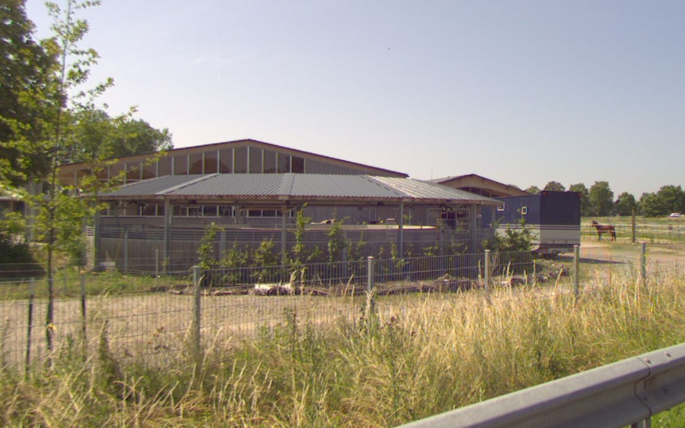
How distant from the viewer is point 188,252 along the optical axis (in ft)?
70.8

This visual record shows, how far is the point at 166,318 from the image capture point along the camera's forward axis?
13841mm

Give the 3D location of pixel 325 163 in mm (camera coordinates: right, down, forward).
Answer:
(-1271, -3957, 51083)

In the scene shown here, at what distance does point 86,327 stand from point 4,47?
2492cm

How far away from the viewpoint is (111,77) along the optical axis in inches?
283

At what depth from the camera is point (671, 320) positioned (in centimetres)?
889

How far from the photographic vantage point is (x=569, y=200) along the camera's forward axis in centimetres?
3395

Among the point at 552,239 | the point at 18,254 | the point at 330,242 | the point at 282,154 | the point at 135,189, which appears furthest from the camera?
the point at 282,154

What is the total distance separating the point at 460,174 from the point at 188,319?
1563 inches

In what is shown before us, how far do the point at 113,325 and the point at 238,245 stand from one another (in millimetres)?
8384

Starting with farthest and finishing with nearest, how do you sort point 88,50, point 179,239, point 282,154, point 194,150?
point 282,154
point 194,150
point 179,239
point 88,50

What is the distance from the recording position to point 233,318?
13713mm

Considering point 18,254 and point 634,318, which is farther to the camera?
point 18,254

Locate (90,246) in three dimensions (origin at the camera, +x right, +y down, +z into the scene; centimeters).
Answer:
(-974, 123, 2527)

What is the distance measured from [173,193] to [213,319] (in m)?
8.59

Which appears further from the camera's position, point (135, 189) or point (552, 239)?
point (552, 239)

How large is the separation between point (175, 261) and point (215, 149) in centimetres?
2832

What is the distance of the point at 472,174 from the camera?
50607 millimetres

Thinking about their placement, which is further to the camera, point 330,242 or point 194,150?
point 194,150

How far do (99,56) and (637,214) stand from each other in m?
53.2

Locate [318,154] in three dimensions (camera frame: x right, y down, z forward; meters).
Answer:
(-1.89, -4.56, 50.97)

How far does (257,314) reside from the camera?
1449 cm

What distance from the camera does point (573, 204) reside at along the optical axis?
3399 centimetres
